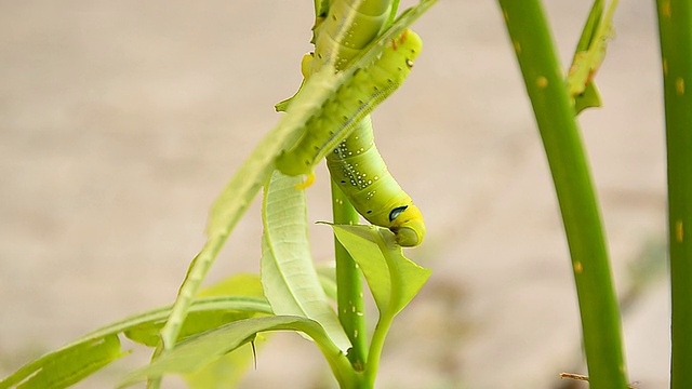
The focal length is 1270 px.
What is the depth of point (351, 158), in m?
0.332
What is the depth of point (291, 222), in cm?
34.9
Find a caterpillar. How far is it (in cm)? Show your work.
Location: (350, 105)
Endpoints: (283, 173), (418, 37)
Size in the image = sqrt((418 - 283)**2 + (173 - 37)**2) = 192 px
True size ~ 4.5 cm
Distance from the camera = focal length * true size / size in the image = 1270 * 4.5 / 192 = 29.8 cm
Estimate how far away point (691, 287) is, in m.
0.297
